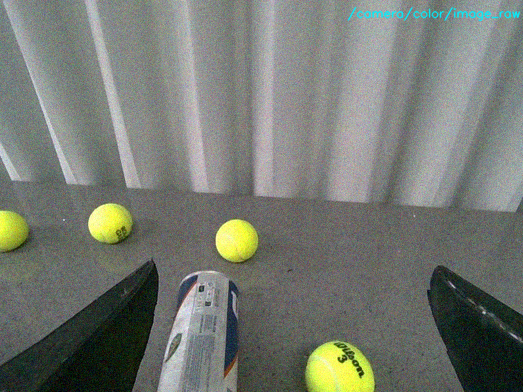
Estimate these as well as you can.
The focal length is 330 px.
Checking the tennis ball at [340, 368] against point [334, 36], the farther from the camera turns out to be point [334, 36].
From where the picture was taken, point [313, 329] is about 41.7 centimetres away.
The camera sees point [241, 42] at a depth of 58.5 centimetres.
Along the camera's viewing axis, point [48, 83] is 61.5 centimetres out.
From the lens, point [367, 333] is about 41.2 centimetres away.
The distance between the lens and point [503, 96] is 59.0 centimetres.
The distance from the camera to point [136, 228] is 60.5 centimetres.
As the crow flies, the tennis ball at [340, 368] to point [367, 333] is 12.2 centimetres.
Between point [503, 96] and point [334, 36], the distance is 33.1 centimetres.
